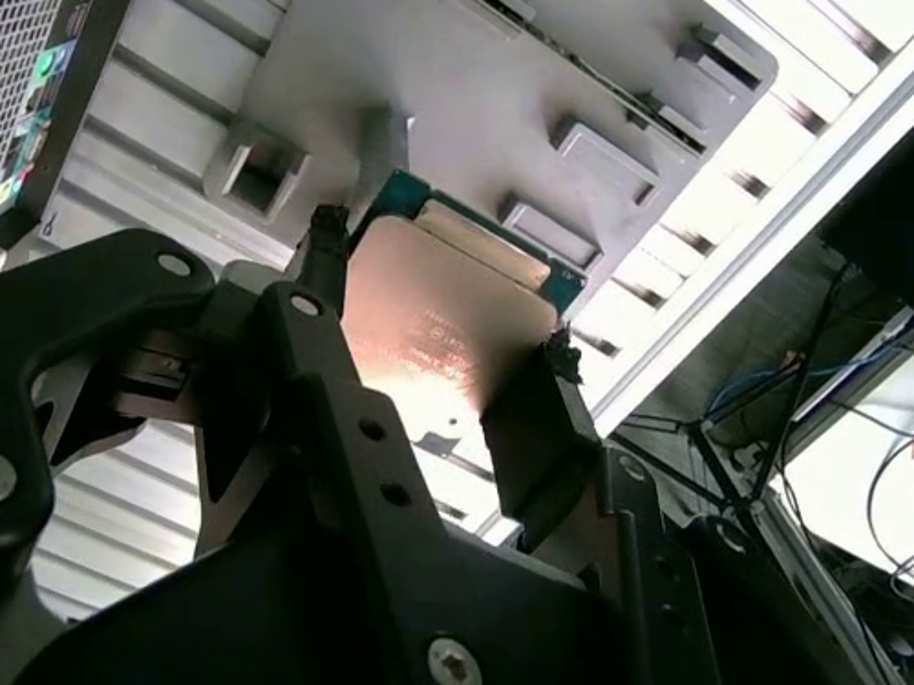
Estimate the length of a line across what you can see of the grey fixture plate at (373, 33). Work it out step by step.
True size ≈ 23.1 cm
Edges: (269, 52), (723, 138)
Size in pixels = √((723 - 269)² + (138 - 52)²) = 462 px
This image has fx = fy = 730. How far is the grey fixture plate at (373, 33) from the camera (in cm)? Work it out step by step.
Depth = focal length × true size / size in pixels = 730 × 23.1 / 462 = 36.5 cm
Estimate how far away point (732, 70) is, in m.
0.335
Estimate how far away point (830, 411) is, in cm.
134.0
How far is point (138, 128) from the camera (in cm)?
37.5
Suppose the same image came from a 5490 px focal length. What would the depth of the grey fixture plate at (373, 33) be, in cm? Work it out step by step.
Depth = focal length × true size / size in pixels = 5490 × 23.1 / 462 = 274.5 cm
